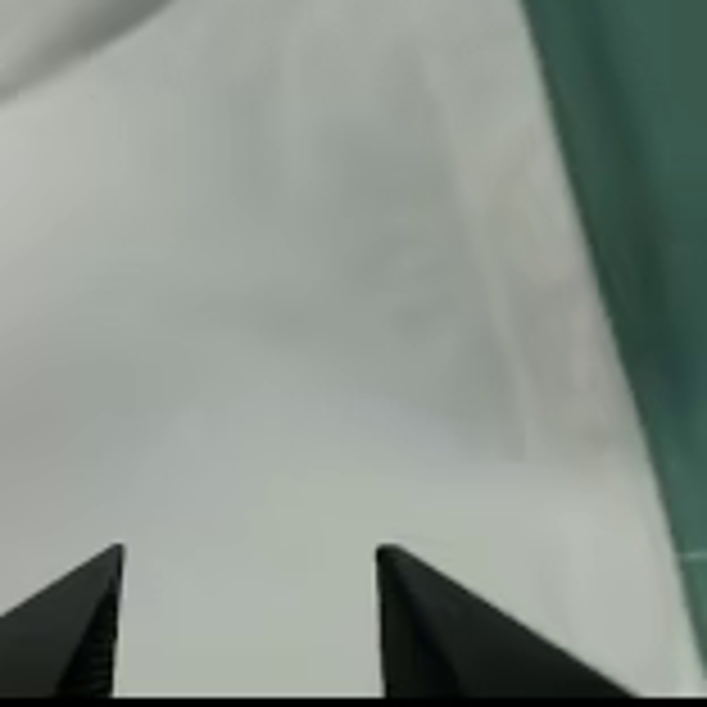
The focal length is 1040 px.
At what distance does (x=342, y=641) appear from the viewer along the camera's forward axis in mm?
249

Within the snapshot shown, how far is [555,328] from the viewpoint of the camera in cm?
19.9

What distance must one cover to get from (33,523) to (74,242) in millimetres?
96

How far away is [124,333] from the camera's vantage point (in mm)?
267

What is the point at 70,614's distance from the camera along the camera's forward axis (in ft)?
0.505

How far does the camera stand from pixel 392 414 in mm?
224

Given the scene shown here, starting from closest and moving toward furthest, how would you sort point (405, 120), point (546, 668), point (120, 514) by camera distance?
point (546, 668) → point (405, 120) → point (120, 514)

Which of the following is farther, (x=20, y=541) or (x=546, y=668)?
(x=20, y=541)

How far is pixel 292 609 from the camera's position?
0.257m

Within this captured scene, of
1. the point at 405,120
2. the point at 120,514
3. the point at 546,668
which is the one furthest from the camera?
the point at 120,514

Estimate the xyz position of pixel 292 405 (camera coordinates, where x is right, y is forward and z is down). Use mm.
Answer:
(-14, 239, 12)

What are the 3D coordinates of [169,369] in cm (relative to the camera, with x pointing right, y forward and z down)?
(-4.7, 26.1, 0.4)

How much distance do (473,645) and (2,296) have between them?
0.197m

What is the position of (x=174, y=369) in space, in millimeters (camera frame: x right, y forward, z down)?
(-45, 260, 4)

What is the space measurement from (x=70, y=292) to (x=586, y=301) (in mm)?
145

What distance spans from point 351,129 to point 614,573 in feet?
0.330

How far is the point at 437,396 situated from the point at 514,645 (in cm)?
7.3

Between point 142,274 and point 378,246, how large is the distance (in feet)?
0.237

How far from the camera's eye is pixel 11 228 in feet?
0.937

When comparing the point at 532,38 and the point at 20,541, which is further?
the point at 20,541

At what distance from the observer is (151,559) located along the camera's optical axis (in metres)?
0.284

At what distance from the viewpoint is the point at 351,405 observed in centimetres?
22.9
